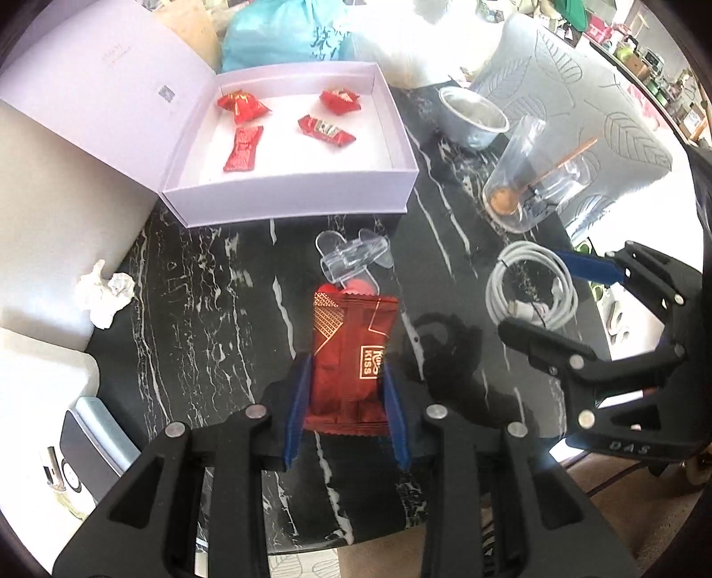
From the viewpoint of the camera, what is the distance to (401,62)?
27.2 centimetres

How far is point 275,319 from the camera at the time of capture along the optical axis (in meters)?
0.215

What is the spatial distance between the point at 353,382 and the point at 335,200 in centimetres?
17.0

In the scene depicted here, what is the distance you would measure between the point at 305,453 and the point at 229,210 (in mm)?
217

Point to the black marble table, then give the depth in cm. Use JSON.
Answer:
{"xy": [200, 311], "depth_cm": 21.2}

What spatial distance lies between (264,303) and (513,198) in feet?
0.837

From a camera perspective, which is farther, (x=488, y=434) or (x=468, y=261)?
(x=468, y=261)

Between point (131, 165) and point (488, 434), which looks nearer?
point (488, 434)

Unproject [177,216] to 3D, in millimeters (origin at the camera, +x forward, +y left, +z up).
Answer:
(218, 168, 71)

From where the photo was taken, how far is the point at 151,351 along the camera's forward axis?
196 millimetres

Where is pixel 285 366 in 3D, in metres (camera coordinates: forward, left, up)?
(0.204, 0.051, -0.060)

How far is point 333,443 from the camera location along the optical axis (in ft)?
0.611

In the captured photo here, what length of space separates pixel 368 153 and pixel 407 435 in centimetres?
28.6

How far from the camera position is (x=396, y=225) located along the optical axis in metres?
0.252

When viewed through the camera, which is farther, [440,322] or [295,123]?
[295,123]

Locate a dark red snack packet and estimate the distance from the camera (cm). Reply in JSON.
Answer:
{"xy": [352, 356], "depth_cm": 11.3}

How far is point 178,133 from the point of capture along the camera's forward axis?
0.202 m

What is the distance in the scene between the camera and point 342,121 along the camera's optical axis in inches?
11.68

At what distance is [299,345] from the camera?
210 millimetres
